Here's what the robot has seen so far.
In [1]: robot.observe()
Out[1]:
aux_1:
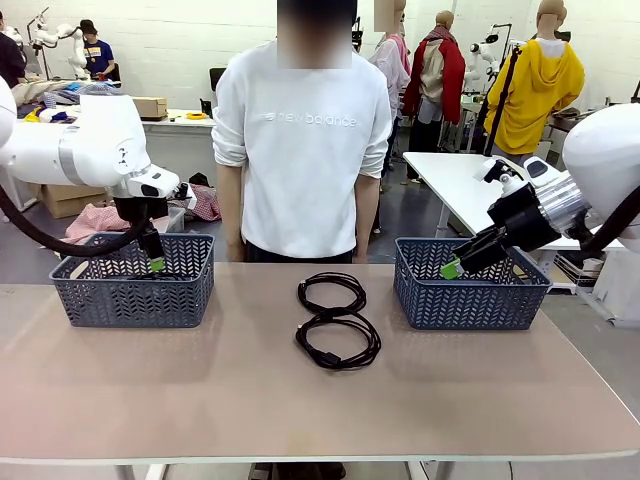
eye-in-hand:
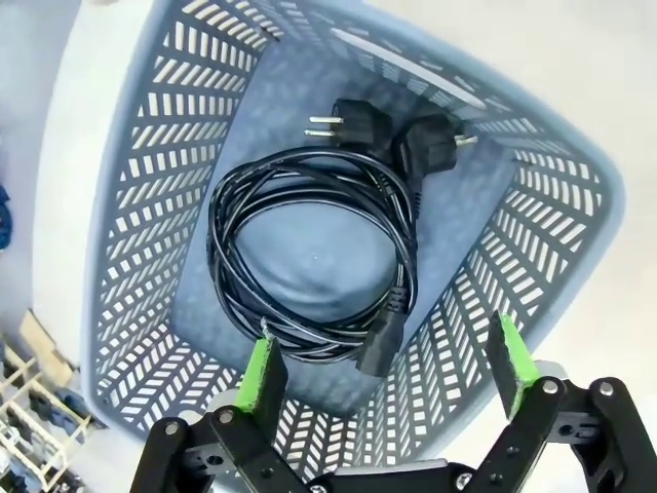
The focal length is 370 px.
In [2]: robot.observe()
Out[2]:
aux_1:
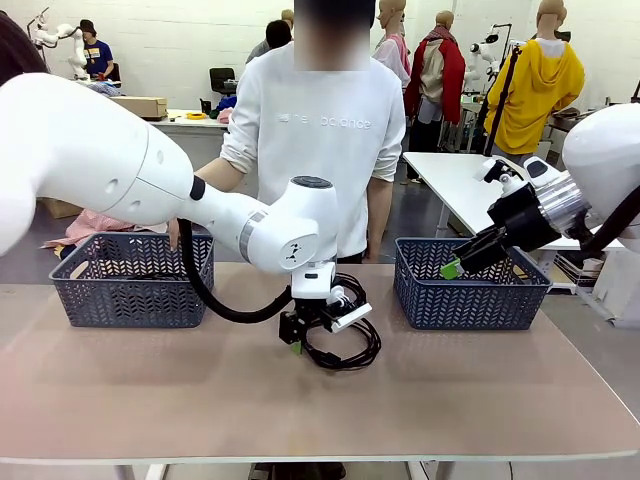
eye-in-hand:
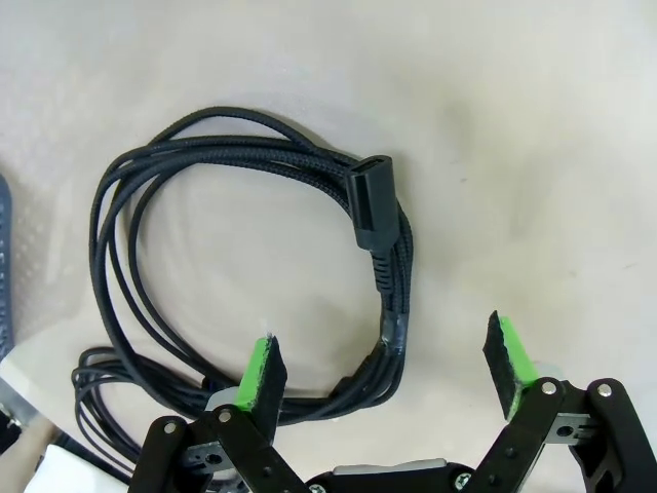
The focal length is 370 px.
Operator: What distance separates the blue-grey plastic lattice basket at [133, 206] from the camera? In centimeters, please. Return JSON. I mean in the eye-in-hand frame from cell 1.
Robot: {"value_cm": 19.4}
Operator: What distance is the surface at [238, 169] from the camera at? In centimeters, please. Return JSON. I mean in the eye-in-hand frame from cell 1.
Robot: {"value_cm": 25.0}
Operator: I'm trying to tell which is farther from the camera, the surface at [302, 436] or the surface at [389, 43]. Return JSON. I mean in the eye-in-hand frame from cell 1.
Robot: {"value": "surface at [302, 436]"}
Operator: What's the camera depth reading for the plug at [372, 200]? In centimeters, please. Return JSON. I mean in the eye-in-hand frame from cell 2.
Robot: {"value_cm": 12.1}
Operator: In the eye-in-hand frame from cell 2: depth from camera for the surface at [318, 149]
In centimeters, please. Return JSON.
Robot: {"value_cm": 13.8}
